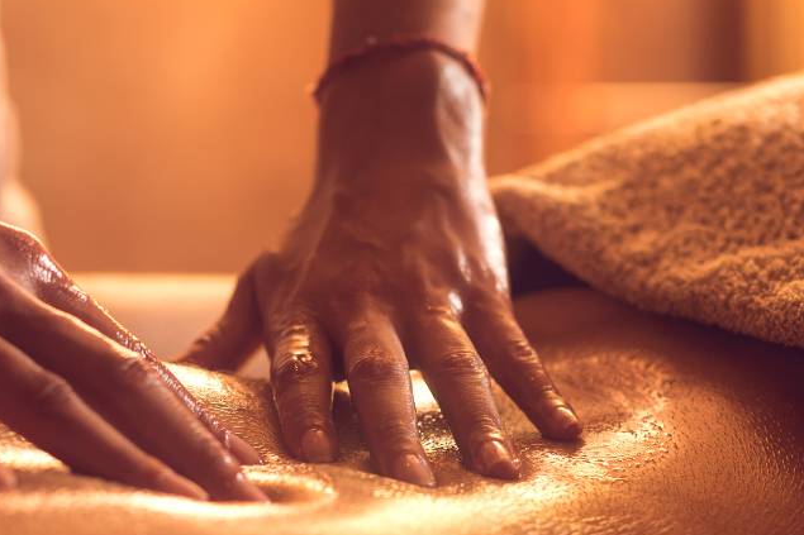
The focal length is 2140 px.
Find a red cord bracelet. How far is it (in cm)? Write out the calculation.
Position in the image: (394, 48)
Opposite edges: (319, 71), (474, 58)
Span in the image = sqrt((474 - 319)**2 + (71 - 58)**2) = 156 px
Actual span ~ 6.0 cm
Distance = focal length * actual span / span in the image = 2140 * 6.0 / 156 = 82.3 cm
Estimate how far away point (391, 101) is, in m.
0.814
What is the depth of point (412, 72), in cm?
82.3
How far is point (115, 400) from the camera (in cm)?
58.9
